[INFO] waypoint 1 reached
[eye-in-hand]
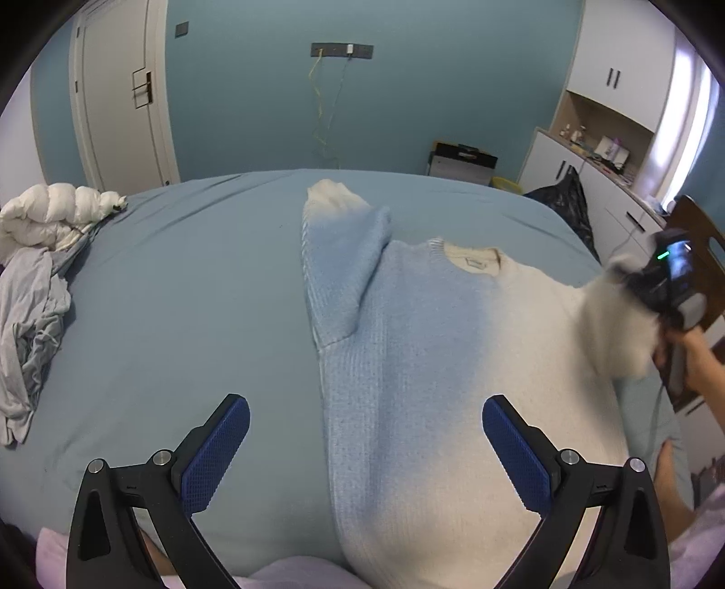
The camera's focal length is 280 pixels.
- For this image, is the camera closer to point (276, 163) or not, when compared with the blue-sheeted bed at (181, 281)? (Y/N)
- N
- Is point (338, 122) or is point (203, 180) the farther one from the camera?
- point (338, 122)
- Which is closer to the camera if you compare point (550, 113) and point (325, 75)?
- point (325, 75)
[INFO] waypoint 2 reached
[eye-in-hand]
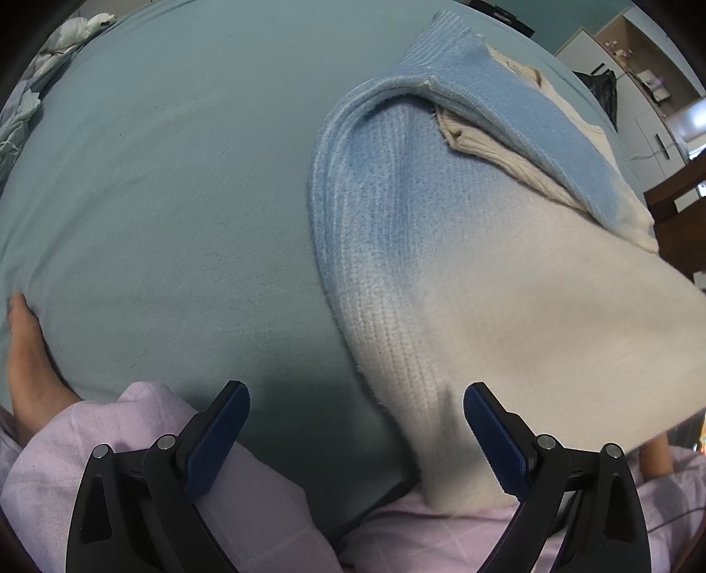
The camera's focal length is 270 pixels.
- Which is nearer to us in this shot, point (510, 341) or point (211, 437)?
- point (211, 437)
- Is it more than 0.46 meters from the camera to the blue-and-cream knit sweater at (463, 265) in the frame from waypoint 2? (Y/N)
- N
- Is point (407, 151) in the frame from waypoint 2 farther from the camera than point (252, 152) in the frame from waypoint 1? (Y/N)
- N
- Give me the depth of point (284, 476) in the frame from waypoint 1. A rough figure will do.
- 0.3 meters
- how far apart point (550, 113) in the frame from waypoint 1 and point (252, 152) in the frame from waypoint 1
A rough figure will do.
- 2.3 meters
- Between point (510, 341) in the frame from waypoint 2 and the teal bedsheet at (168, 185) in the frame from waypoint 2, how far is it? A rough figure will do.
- 0.3 meters
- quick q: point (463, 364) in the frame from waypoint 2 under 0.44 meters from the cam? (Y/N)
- Y
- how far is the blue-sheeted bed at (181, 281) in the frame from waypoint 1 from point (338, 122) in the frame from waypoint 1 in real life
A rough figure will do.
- 1.5 meters
